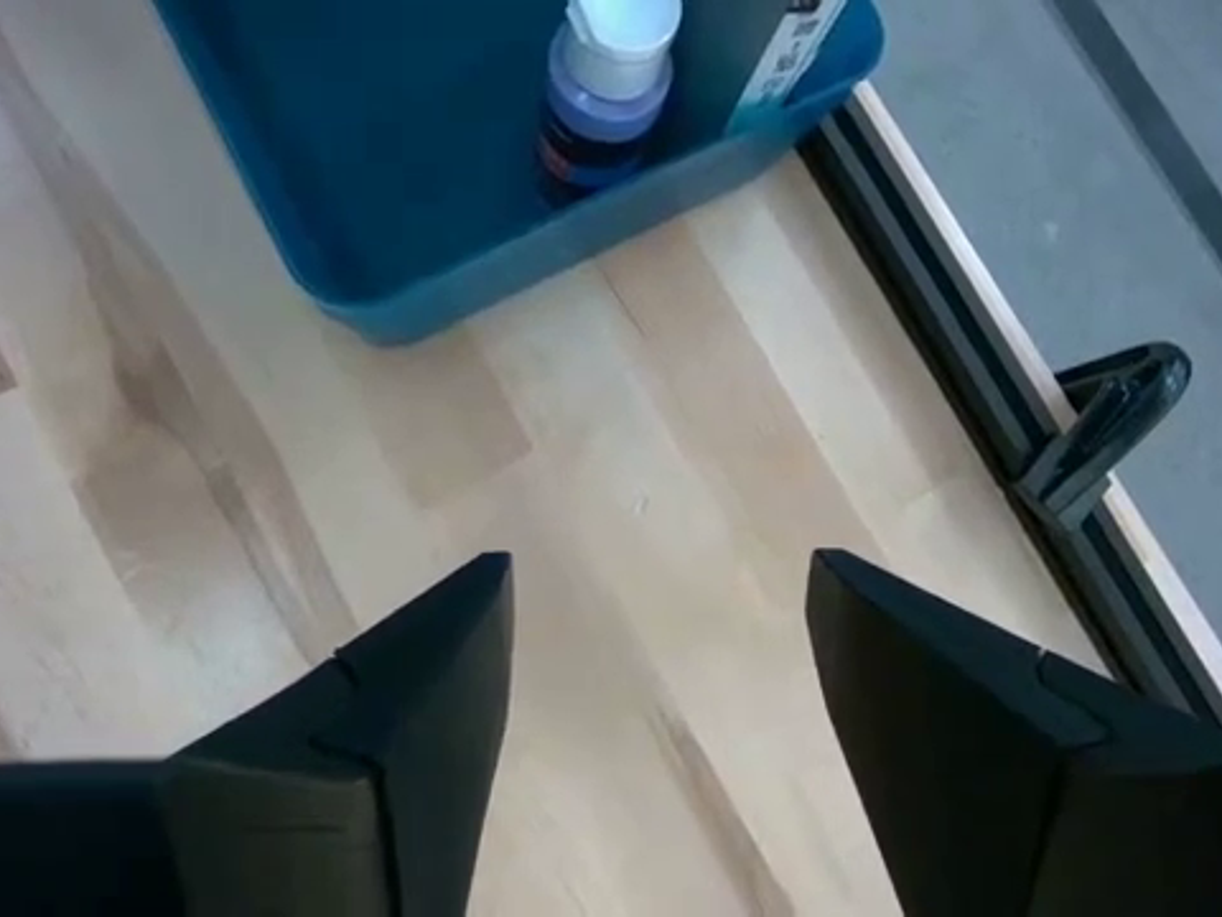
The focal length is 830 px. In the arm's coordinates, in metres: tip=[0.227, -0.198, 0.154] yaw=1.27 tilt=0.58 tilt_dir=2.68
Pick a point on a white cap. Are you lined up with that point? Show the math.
White cap: at (619, 39)
Spot straight below the gripper: (578, 614)
Gap right in the picture ≈ 0.000 m
Gap up in the picture ≈ 0.130 m
Picture right, in the arm's axes = (cos(yaw), sin(yaw)) = (cos(1.27), sin(1.27)) = (0.296, 0.955)
Picture up, in the arm's axes = (-sin(yaw), cos(yaw)) = (-0.955, 0.296)
Move = gap right × picture right + gap up × picture up = 0.000 × (0.296, 0.955) + 0.130 × (-0.955, 0.296) = (-0.124, 0.038) m
Target = tip + move = (0.227, -0.198) + (-0.124, 0.038) = (0.103, -0.160) m
Distance to move = √((-0.124)² + 0.038²) = 0.130 m
Lined up (within 0.02 m)? 0.130 ≥ 0.02, so no
